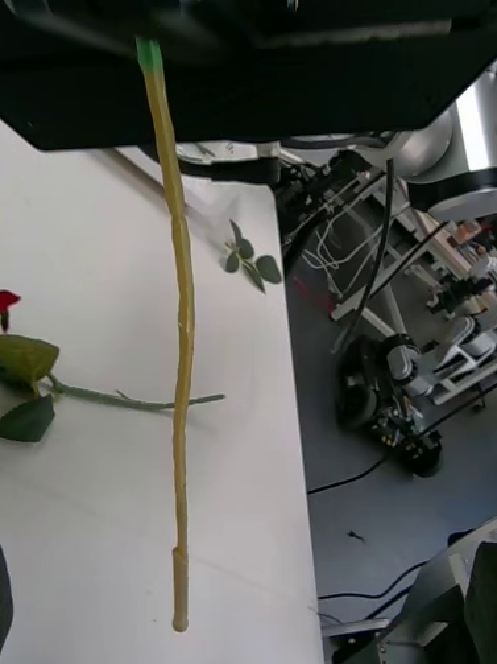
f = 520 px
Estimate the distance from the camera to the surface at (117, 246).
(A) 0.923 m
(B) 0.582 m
(B) 0.582 m
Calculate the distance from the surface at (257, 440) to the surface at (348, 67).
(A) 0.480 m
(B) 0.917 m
(A) 0.480 m
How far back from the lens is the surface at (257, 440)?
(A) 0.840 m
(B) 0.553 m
(B) 0.553 m
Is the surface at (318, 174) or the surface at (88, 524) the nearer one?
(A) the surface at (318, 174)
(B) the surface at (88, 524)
(B) the surface at (88, 524)
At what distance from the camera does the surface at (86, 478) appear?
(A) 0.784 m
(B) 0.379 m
(B) 0.379 m
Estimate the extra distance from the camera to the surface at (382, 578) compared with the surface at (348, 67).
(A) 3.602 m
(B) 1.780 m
(B) 1.780 m
